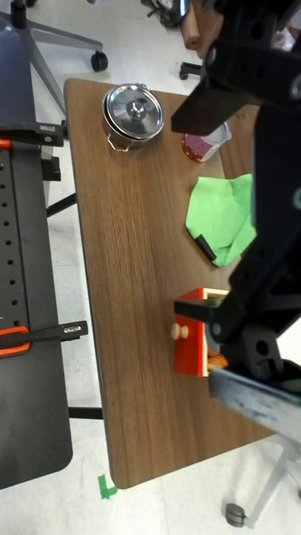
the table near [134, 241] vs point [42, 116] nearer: table near [134, 241]
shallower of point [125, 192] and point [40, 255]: point [40, 255]
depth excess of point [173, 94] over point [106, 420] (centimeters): 13.7
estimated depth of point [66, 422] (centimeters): 39.1
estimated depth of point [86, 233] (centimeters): 45.9
